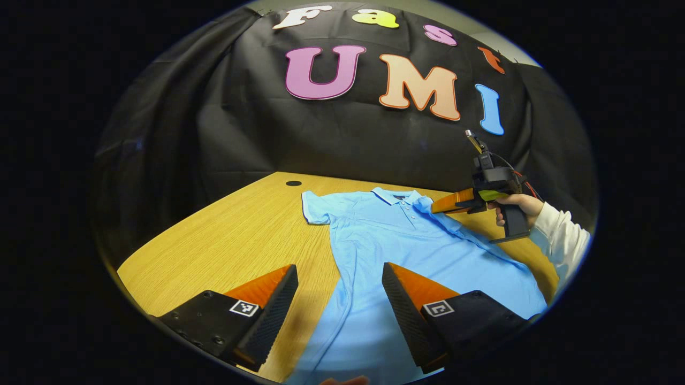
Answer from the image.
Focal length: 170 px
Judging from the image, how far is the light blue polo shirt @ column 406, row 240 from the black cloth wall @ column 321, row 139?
~19.1 in
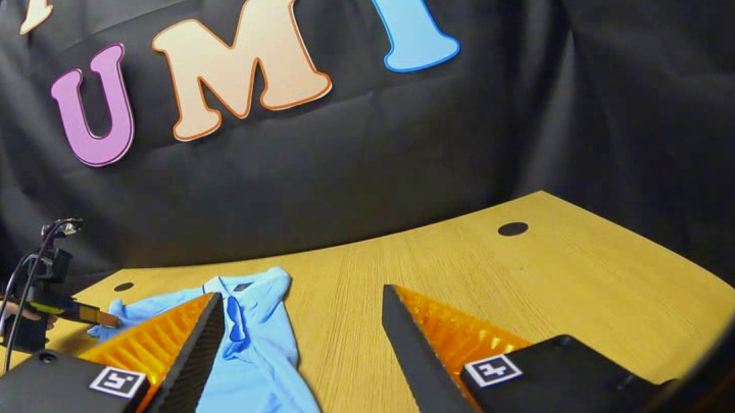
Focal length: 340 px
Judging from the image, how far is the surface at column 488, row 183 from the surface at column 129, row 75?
~33.5 in
